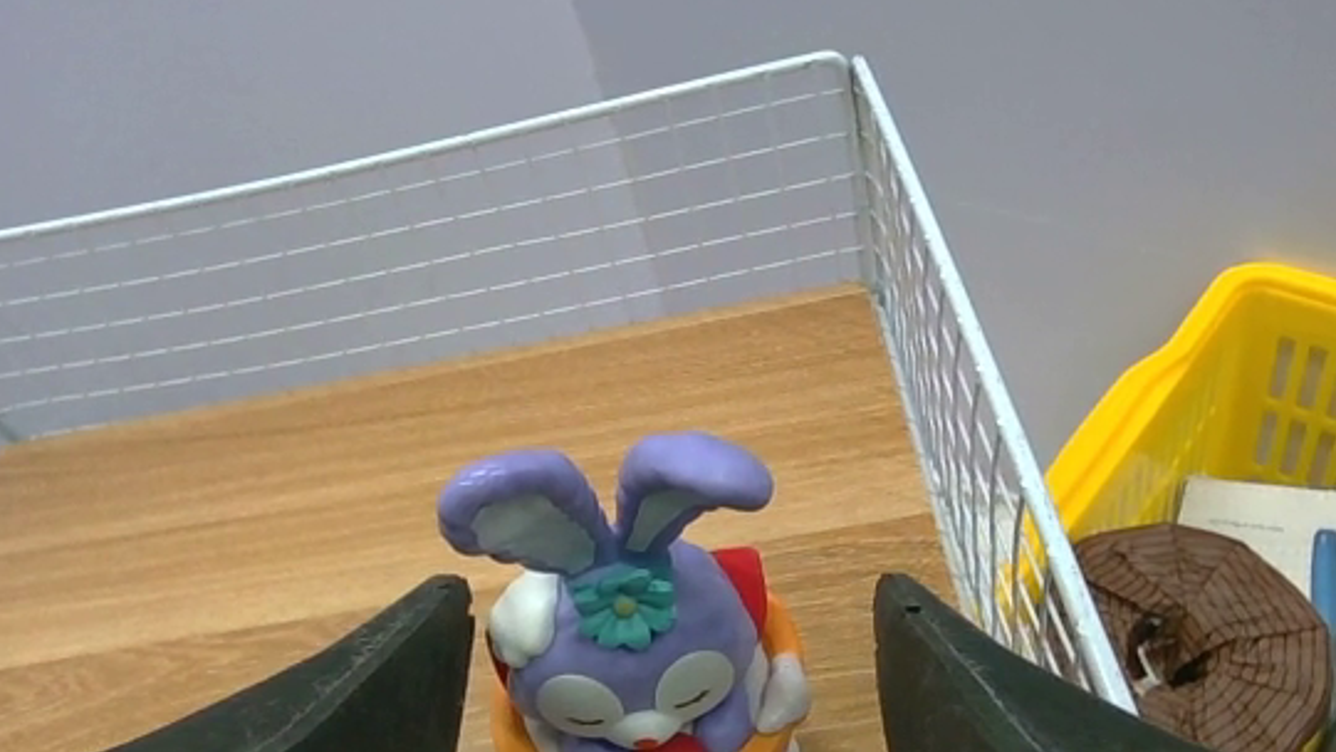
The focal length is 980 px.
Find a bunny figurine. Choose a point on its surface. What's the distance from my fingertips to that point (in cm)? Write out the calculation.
Where the fingertips would meet: pixel (669, 599), depth ≈ 14.9 cm
Bunny figurine: pixel (649, 701), depth ≈ 13.6 cm
Ahead = object depth − fingertip depth = 13.6 − 14.9 = -1.3 cm
Right of the fingertips ≈ -0.2 cm
Down from the fingertips ≈ 1.3 cm
Distance = √(ahead² + right² + down²) = √((-1.3)² + (-0.2)² + 1.3²) = 1.8 cm
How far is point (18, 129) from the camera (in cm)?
47.8
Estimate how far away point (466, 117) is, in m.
0.651
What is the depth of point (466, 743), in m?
0.210
